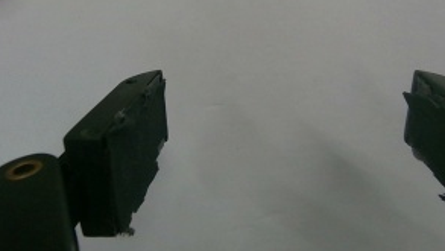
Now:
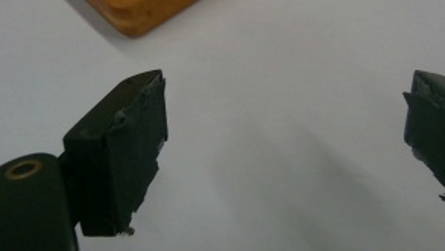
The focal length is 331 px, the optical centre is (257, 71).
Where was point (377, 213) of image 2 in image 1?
[239, 133]
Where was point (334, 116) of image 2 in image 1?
[202, 51]
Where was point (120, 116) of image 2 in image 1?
on the gripper
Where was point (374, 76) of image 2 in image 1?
[243, 11]
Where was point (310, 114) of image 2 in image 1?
[178, 52]
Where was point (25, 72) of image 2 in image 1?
out of view
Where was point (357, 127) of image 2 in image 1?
[224, 58]
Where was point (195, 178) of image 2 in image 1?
[54, 124]
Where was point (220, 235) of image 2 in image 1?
hidden
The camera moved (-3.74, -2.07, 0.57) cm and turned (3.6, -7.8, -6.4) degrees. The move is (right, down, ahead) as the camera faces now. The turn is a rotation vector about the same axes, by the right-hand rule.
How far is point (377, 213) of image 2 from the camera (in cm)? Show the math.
In image 1: (239, 133)
Lens distortion: small
With the camera's turn undone = (239, 133) rotated by (-3.6, 7.8, 6.4) degrees = (276, 155)
Parallax in x = 276 − 377 = -101 px
Pixels from centre = 276 − 257 = 19 px
Depth = (focal length × move right − pixels from centre × move ahead) / parallax = (331 × (-3.74) − 19 × 0.57) / (-101) = (-1237.94 − 10.83) / (-101) = -1248.77 / (-101) = 12.4 cm
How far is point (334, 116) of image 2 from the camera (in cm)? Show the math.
In image 1: (202, 51)
Lens distortion: small
With the camera's turn undone = (202, 51) rotated by (-3.6, 7.8, 6.4) degrees = (249, 69)
Parallax in x = 249 − 334 = -85 px
Pixels from centre = 249 − 257 = -8 px
Depth = (focal length × move right − pixels from centre × move ahead) / parallax = (331 × (-3.74) − (-8) × 0.57) / (-85) = (-1237.94 − (-4.56)) / (-85) = -1233.38 / (-85) = 14.5 cm
